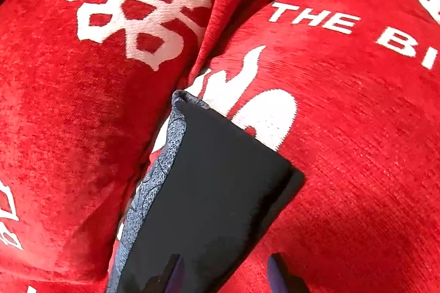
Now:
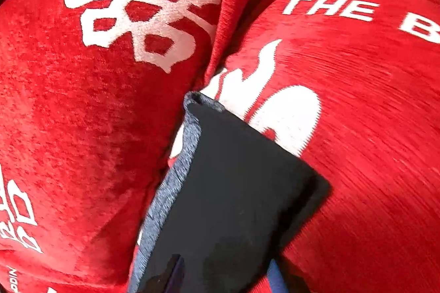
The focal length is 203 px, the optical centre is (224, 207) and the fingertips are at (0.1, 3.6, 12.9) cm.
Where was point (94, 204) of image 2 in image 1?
[77, 197]
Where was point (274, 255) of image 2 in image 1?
[254, 241]
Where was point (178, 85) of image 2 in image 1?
[165, 83]
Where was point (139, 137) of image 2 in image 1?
[124, 131]
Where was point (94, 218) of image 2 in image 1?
[76, 212]
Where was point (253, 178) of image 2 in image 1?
[234, 171]
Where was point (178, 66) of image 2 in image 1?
[166, 64]
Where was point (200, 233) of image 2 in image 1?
[183, 223]
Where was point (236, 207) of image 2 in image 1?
[218, 197]
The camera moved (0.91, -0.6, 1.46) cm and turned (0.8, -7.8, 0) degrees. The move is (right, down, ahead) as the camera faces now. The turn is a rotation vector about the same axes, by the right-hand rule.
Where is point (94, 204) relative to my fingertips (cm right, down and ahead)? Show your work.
In image 1: (77, 197)
Lens distortion: too large to triangulate
Depth ≈ 25.9 cm
Right of the camera ≈ -19.5 cm
Down from the camera ≈ -0.4 cm
From the fingertips = (right, down, depth) - fingertips = (-19.5, -0.4, 25.9) - (0.1, 3.6, 12.9) = (-19.6, -4.0, 13.0) cm
Is that point where the fingertips would close? no
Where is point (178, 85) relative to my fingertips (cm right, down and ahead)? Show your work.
In image 1: (165, 83)
Lens distortion: too large to triangulate
Depth ≈ 20.0 cm
Right of the camera ≈ -5.3 cm
Down from the camera ≈ -14.0 cm
From the fingertips = (right, down, depth) - fingertips = (-5.3, -14.0, 20.0) - (0.1, 3.6, 12.9) = (-5.4, -17.6, 7.1) cm
Is that point where the fingertips would close? no
